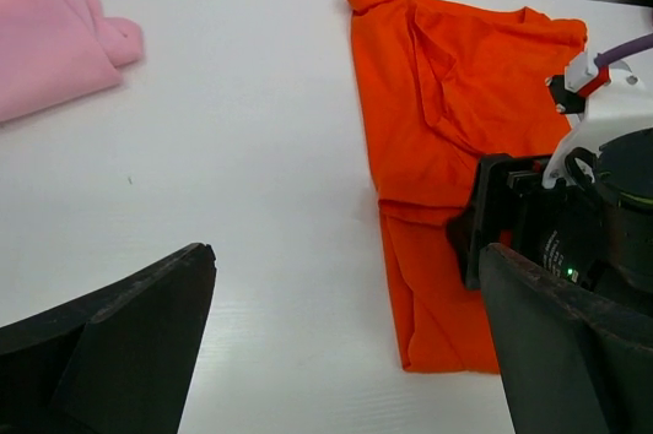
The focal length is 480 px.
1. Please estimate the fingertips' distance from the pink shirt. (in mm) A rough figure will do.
388
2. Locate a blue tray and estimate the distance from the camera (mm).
Not visible.
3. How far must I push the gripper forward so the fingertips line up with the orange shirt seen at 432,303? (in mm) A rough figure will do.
95
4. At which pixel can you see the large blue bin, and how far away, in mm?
Can't see any large blue bin.
